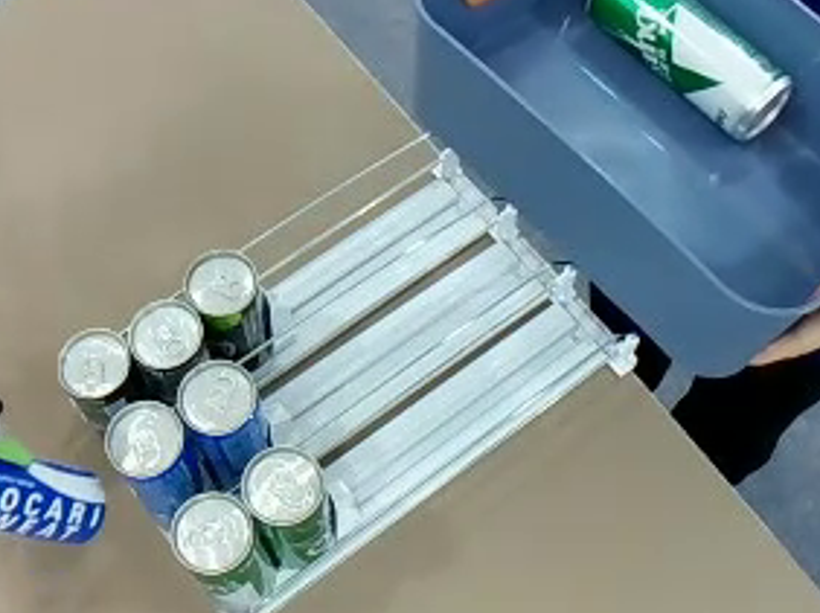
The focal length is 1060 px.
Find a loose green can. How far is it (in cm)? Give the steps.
Location: (687, 45)
Opposite edges: (660, 79), (711, 19)
Size in the image = √((711 − 660)² + (79 − 19)²) = 79 px
Real size ≈ 5.2 cm
Distance = focal length × real size / size in the image = 1060 × 5.2 / 79 = 69.8 cm
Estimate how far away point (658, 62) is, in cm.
68.2
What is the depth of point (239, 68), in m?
0.981
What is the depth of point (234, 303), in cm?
74.2
